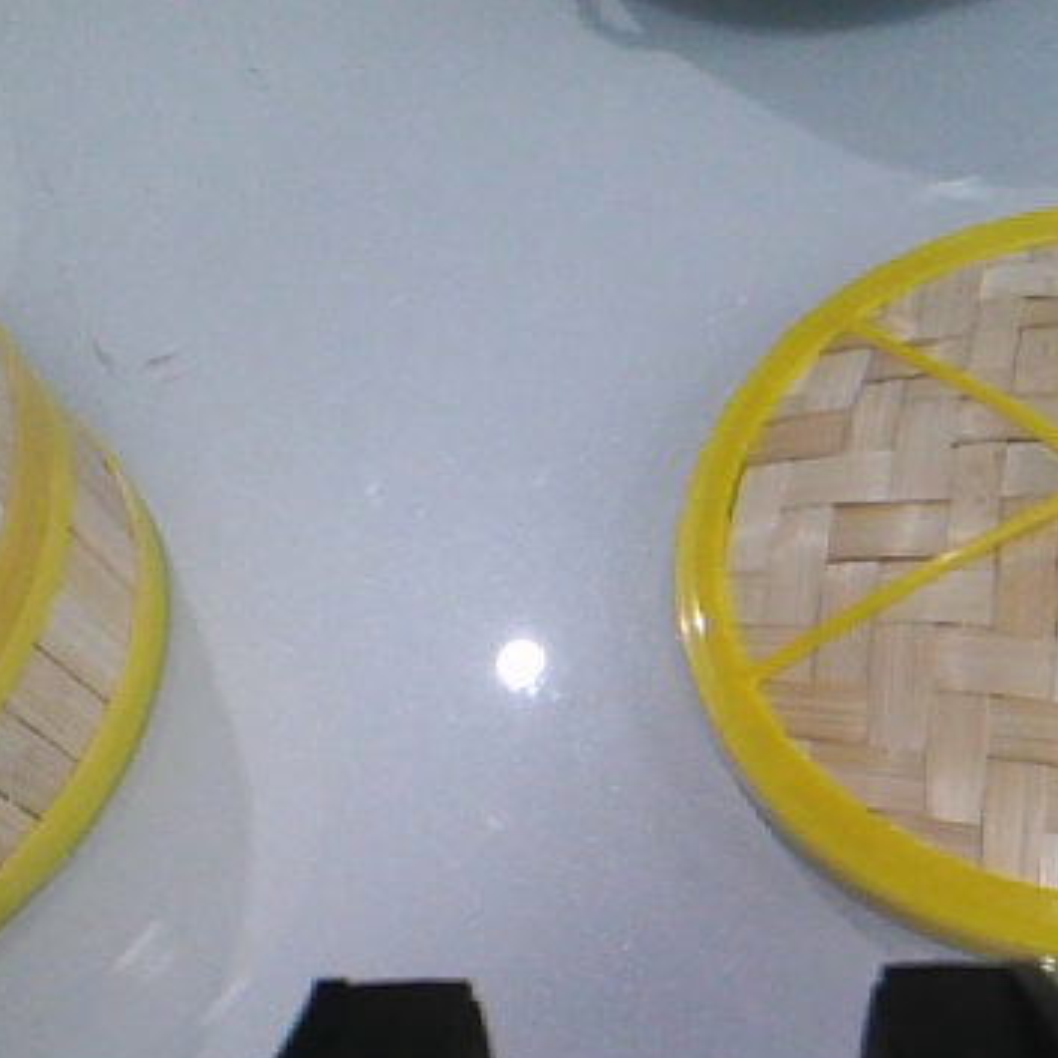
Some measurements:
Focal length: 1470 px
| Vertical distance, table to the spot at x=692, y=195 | 0 millimetres |
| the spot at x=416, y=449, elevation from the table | 0 millimetres |
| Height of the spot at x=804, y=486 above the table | 27 millimetres |
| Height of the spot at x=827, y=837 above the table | 20 millimetres |
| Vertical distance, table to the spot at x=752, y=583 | 22 millimetres |
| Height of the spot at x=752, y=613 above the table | 22 millimetres |
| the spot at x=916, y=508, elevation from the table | 34 millimetres |
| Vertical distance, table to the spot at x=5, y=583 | 70 millimetres |
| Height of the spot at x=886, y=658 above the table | 29 millimetres |
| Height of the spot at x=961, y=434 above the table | 35 millimetres |
